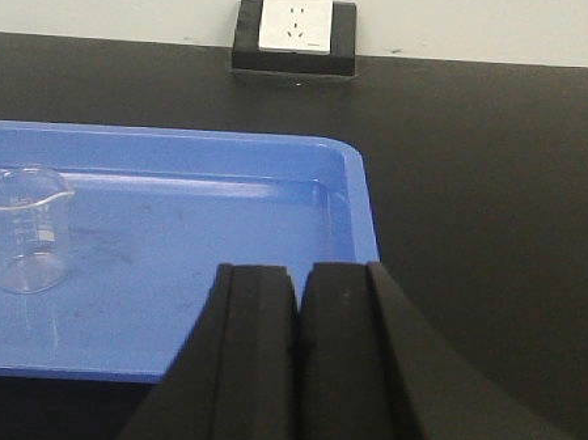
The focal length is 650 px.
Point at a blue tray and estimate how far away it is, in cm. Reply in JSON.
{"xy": [169, 203], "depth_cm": 48.6}
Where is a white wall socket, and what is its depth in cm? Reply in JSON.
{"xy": [296, 24], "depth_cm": 79.4}
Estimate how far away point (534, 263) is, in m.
0.445
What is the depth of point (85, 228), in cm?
45.1
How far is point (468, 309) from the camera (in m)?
0.397
